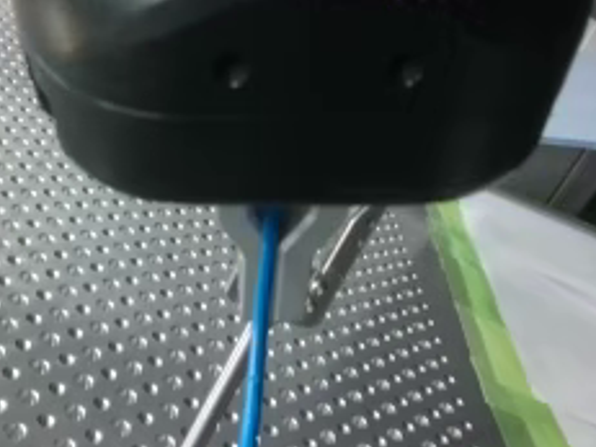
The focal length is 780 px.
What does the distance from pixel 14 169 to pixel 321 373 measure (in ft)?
0.710

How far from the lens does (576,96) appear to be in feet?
3.316

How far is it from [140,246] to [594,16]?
4.044 feet

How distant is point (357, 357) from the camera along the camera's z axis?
17.73 inches

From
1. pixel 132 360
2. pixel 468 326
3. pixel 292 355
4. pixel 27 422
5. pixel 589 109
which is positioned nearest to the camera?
pixel 27 422

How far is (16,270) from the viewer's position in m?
0.375

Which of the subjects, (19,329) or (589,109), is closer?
(19,329)

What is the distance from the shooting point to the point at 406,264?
23.53 inches

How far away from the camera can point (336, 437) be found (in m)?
0.379

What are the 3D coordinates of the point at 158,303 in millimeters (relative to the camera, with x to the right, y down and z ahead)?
(-73, 42, 407)

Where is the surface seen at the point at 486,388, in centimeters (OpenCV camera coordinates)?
(11.4, 10.1, 49.0)

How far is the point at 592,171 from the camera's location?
1425 mm

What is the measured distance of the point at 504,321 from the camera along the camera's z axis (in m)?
0.595

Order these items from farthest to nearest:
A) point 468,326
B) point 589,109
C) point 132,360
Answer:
point 589,109 > point 468,326 > point 132,360

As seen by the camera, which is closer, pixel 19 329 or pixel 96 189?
pixel 19 329

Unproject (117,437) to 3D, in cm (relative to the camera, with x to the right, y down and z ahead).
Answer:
(-7.3, 8.8, 31.1)

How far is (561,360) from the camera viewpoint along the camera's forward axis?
0.587m

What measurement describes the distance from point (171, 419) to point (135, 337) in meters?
0.055

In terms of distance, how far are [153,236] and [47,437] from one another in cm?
18.7

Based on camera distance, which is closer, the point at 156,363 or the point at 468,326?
the point at 156,363

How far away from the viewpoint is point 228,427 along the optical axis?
34.8 cm

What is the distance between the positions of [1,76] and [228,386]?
1.298 feet

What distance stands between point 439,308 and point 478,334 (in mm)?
31
